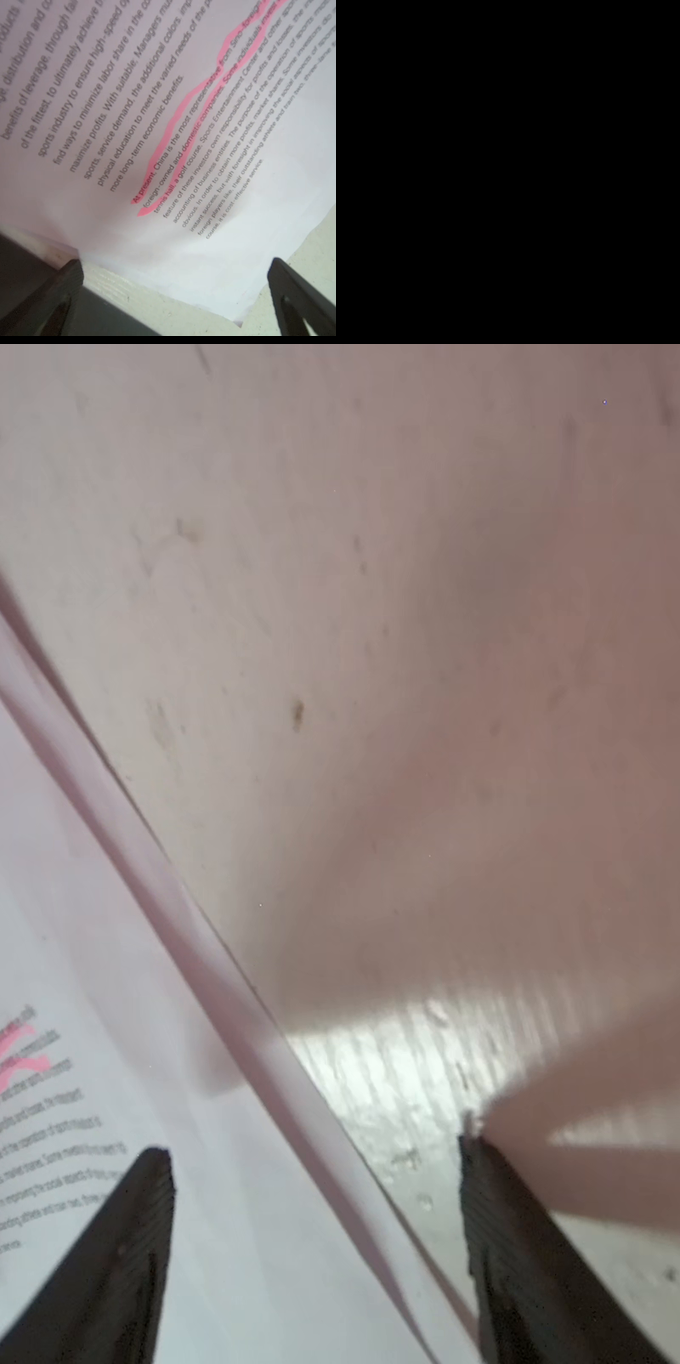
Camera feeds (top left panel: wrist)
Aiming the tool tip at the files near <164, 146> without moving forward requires 0.003 m to the left and 0.054 m up.
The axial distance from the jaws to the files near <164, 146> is 0.025 m.
